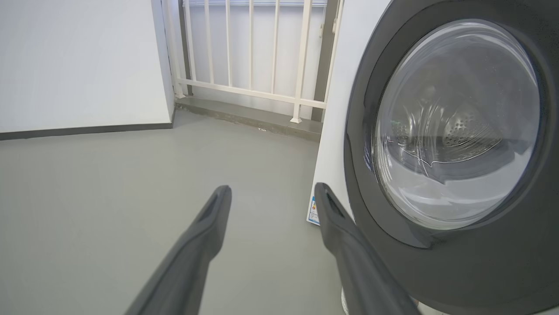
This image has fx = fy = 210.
How far would I have to move to get from the white railing at (250, 53) to the white wall at (78, 66) in a straight line (inches)?
=> 37.8
Q: distance between point (214, 93) and point (63, 228) (inches)?
=> 52.0
Given point (63, 228) and point (228, 128), return the one farther from the camera.
=> point (228, 128)
What is the direct line distance between point (55, 184) and point (305, 299) (inches)?
=> 41.9
Which of point (214, 93) and point (46, 149) is the camera farther from?
=> point (214, 93)
Camera distance of the white railing at (250, 53) (inches)?
=> 54.7
Tell me the distance from the viewpoint to the white wall at (78, 66). Use inches.
=> 45.5
